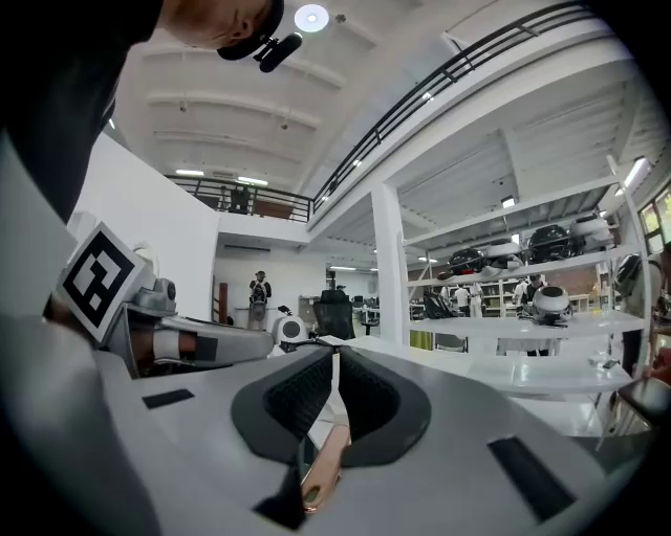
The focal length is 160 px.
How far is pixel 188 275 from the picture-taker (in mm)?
1393

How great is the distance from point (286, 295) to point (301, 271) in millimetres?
855

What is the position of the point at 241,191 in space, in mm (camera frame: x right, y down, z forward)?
(-2310, -1911, 3315)

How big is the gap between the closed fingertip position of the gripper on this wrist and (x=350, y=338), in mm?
1843

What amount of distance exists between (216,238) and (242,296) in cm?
259.3

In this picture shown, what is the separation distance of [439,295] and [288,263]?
3992 millimetres

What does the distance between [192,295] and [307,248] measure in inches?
129.52

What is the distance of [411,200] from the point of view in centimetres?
238.3

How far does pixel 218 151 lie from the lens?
13.684 feet

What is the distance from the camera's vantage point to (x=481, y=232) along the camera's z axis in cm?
115.6

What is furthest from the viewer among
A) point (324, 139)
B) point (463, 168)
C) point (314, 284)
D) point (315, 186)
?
point (315, 186)

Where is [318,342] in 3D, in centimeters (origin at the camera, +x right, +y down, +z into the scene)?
(-8.4, 34.6, 70.0)

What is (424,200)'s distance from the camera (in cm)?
234.9

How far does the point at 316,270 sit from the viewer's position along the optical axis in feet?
16.547

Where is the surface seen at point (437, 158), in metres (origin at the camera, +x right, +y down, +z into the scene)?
(1.008, -1.101, 1.229)

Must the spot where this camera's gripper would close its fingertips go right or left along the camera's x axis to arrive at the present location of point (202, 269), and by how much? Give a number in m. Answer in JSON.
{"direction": "left", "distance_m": 1.514}

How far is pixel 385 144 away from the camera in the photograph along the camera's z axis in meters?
1.503

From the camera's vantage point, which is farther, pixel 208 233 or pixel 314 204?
pixel 314 204

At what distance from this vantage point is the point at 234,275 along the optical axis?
3740mm

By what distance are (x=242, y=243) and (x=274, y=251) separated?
37.95 inches

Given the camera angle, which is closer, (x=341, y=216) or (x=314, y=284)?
(x=341, y=216)

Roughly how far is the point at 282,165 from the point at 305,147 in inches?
49.73

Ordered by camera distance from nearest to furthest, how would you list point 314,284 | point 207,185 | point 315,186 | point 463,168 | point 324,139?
point 463,168
point 207,185
point 324,139
point 314,284
point 315,186

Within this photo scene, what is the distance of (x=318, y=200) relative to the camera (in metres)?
4.024

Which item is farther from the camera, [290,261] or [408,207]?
[290,261]

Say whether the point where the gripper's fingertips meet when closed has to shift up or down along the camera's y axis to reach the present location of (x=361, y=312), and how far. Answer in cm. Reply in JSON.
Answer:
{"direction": "down", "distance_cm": 178.6}

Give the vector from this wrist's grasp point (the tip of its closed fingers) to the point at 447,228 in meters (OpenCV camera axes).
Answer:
(0.917, -0.385, 1.022)
